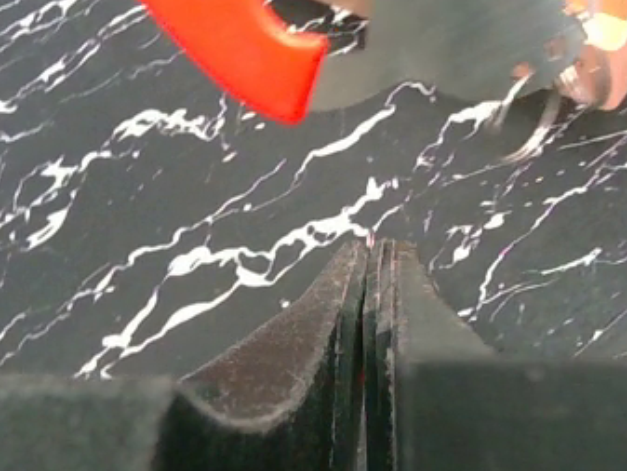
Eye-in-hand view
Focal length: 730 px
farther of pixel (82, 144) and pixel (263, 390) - pixel (82, 144)
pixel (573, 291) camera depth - 0.299m
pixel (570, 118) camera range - 0.347m
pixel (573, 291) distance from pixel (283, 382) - 0.248m
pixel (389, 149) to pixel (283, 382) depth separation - 0.290m
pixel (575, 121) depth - 0.345m
